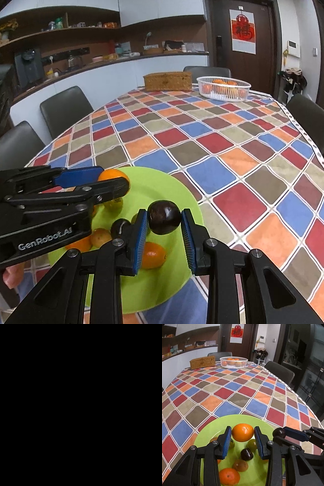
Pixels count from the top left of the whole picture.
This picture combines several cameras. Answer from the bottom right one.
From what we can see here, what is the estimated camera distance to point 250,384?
1.298ft

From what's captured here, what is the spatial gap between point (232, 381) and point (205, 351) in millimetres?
1487

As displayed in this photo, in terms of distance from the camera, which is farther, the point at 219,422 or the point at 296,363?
the point at 296,363

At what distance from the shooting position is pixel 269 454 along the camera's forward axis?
0.204ft

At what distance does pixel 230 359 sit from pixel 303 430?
2.503 feet

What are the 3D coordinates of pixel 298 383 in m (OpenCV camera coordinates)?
(1.018, -0.400, 1.091)

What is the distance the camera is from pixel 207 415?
221mm

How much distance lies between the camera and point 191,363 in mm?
513

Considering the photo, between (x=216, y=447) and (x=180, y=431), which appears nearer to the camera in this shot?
(x=216, y=447)

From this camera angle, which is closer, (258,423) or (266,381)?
(258,423)

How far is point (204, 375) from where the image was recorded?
1.499ft

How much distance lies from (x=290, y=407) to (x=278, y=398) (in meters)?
0.070

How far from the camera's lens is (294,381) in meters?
1.890

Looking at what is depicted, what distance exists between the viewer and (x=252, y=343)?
160.4 cm

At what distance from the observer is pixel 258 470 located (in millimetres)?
120

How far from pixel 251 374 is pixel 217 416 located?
426 millimetres

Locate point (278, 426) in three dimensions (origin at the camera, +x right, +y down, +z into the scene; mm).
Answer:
(115, 68, 221)
